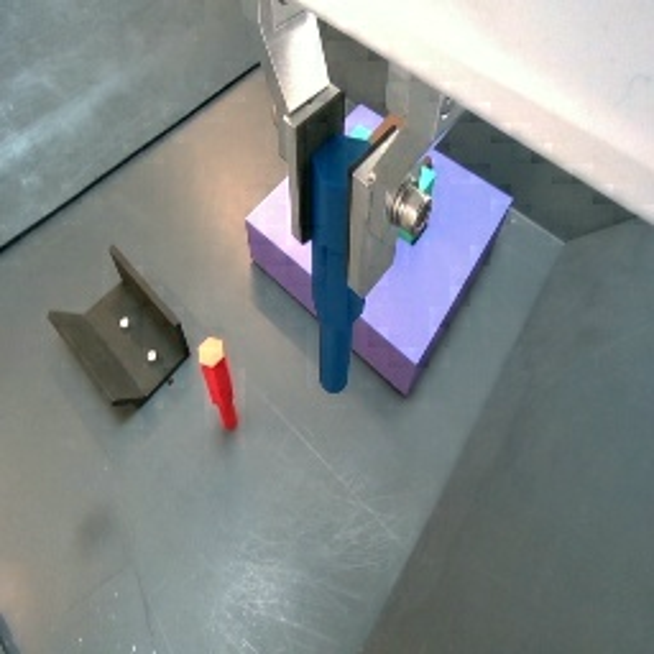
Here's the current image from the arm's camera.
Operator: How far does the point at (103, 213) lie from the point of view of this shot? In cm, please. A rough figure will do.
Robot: 53 cm, roughly.
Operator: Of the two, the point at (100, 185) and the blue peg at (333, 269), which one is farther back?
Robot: The point at (100, 185) is further.
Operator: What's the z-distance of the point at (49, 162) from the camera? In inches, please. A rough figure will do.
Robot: Close to 21 in.
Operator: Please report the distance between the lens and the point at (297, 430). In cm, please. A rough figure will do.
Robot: Its depth is about 41 cm.
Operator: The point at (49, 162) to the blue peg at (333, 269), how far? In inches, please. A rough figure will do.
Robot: Approximately 21 in.
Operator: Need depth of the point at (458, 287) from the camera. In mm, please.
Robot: Depth: 421 mm.
